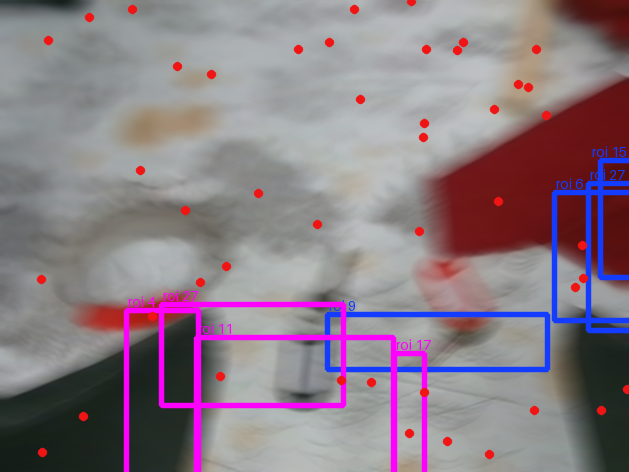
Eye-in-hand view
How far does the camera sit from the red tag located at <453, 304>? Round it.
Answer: 0.37m
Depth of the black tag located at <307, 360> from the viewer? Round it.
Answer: 0.38m
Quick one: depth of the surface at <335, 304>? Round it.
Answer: 0.39m
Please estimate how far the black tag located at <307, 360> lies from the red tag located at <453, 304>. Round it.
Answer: 0.10m
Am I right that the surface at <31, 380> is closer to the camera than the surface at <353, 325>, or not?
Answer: no
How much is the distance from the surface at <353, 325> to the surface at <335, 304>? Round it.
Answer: 0.02m
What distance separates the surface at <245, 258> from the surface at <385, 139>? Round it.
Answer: 0.13m
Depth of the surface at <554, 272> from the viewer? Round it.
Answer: 0.36m
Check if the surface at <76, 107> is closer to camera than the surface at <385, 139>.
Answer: no
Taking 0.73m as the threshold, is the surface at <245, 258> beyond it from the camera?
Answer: no
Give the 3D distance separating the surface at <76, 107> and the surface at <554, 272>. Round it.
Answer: 0.40m
